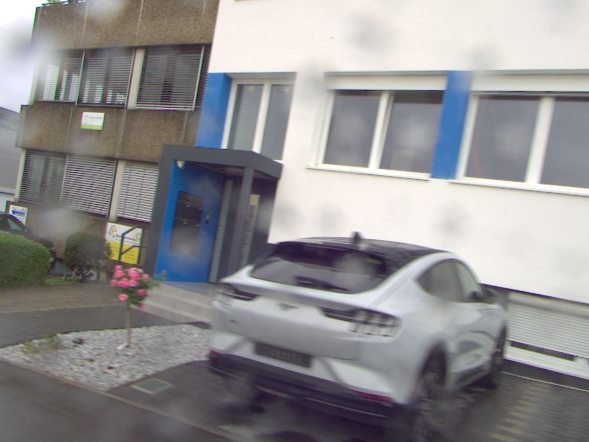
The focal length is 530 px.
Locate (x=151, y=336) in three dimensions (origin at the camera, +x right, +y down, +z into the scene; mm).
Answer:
(-1956, 1519, 7136)

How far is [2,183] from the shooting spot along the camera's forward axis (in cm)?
2644

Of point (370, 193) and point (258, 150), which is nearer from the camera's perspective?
point (370, 193)

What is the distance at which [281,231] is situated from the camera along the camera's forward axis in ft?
32.9

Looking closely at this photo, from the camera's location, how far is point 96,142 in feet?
54.1

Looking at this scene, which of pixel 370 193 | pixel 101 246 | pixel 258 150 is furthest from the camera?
pixel 101 246

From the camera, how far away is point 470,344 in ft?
16.2

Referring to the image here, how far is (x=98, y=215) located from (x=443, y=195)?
1148 centimetres

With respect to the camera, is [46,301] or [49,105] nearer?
[46,301]

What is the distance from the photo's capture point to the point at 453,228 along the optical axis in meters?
8.35

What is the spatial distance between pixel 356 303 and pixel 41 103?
709 inches

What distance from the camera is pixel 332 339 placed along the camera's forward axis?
3.57 m

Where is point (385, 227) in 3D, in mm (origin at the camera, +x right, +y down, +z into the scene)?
(1558, 122, 8943)

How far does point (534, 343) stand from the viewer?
7.73 metres

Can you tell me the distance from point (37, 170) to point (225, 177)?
9.81 meters

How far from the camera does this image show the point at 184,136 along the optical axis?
47.8 feet

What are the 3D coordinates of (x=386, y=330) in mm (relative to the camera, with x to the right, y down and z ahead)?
(635, 724, 3541)

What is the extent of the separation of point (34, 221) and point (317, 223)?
474 inches

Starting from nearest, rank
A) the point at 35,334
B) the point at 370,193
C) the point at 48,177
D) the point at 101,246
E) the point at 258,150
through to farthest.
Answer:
1. the point at 35,334
2. the point at 370,193
3. the point at 258,150
4. the point at 101,246
5. the point at 48,177

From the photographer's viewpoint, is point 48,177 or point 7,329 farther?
point 48,177

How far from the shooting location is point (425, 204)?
28.3 feet

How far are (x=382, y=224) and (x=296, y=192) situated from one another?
73.2 inches

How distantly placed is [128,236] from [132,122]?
3.25 metres
